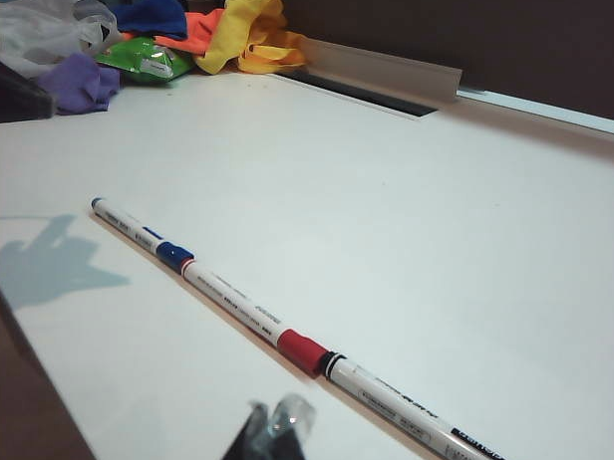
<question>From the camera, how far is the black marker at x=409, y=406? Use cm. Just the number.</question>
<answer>24.3</answer>
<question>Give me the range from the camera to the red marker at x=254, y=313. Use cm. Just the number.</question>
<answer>30.3</answer>
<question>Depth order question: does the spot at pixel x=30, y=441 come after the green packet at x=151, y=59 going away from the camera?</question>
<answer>no</answer>
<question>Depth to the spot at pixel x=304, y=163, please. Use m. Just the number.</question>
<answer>0.539</answer>
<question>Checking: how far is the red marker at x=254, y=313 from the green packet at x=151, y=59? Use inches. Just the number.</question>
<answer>25.5</answer>
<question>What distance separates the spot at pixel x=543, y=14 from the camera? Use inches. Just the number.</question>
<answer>24.0</answer>
